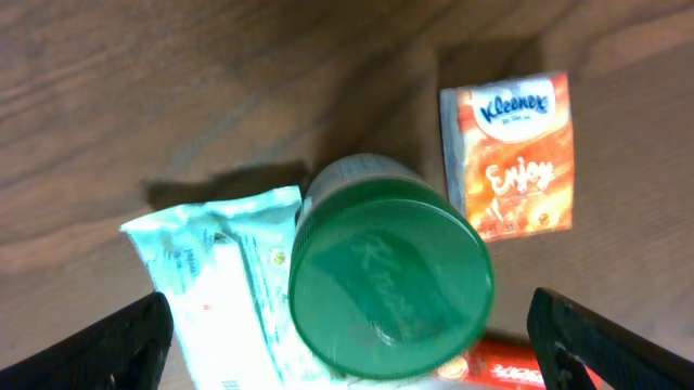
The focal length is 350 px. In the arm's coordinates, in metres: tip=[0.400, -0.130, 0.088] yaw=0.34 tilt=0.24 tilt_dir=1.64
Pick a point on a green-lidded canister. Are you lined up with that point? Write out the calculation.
Green-lidded canister: at (392, 280)
Going straight down, the gripper lands at: (340, 294)
Offset right in the image: about 0.016 m
Offset up in the image: about 0.005 m
Image right, in the arm's axes = (cos(yaw), sin(yaw)) = (cos(0.34), sin(0.34)) = (0.943, 0.333)
Image up, in the arm's axes = (-sin(yaw), cos(yaw)) = (-0.333, 0.943)
Move = offset right * image right + offset up * image up = 0.016 * (0.943, 0.333) + 0.005 * (-0.333, 0.943) = (0.013, 0.010) m
Goal = tip + move = (0.400, -0.130) + (0.013, 0.010) = (0.413, -0.120) m
Distance to move = sqrt(0.013^2 + 0.010^2) = 0.016 m
Lined up (within 0.02 m)? 0.016 < 0.02, so yes
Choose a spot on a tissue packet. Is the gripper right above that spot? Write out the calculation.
Tissue packet: at (506, 128)
Going straight down, the gripper lands at: (340, 294)
Offset right in the image: about 0.074 m
Offset up in the image: about 0.051 m
Image right, in the arm's axes = (cos(yaw), sin(yaw)) = (cos(0.34), sin(0.34)) = (0.943, 0.333)
Image up, in the arm's axes = (-sin(yaw), cos(yaw)) = (-0.333, 0.943)
Move = offset right * image right + offset up * image up = 0.074 * (0.943, 0.333) + 0.051 * (-0.333, 0.943) = (0.053, 0.073) m
Goal = tip + move = (0.400, -0.130) + (0.053, 0.073) = (0.453, -0.057) m
Distance to move = sqrt(0.053^2 + 0.073^2) = 0.090 m
Lined up (within 0.02 m)? 0.090 >= 0.02, so no
